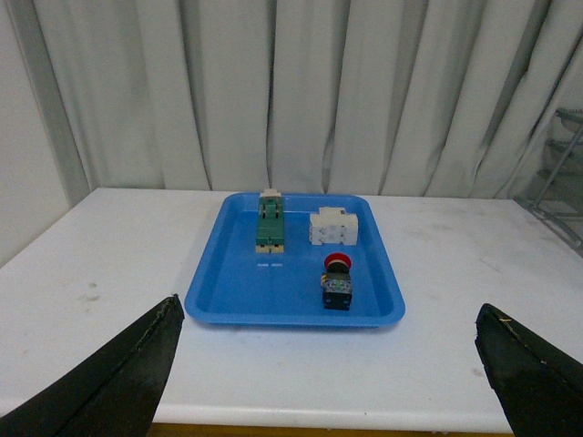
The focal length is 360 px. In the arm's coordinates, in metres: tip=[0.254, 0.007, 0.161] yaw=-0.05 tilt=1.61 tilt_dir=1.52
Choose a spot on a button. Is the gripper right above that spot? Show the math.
Button: at (337, 283)
Where the gripper would land: below the picture
Gap right in the picture ~ 0.056 m
Gap up in the picture ~ 0.297 m
Picture right, in the arm's axes = (cos(yaw), sin(yaw)) = (cos(-0.05), sin(-0.05)) = (0.999, -0.050)
Picture up, in the arm's axes = (-sin(yaw), cos(yaw)) = (0.050, 0.999)
Move = gap right * picture right + gap up * picture up = 0.056 * (0.999, -0.050) + 0.297 * (0.050, 0.999) = (0.071, 0.294) m
Goal = tip + move = (0.254, 0.007) + (0.071, 0.294) = (0.325, 0.301) m
Length of the move = sqrt(0.071**2 + 0.294**2) = 0.302 m
Lined up (within 0.02 m)? 0.302 >= 0.02, so no
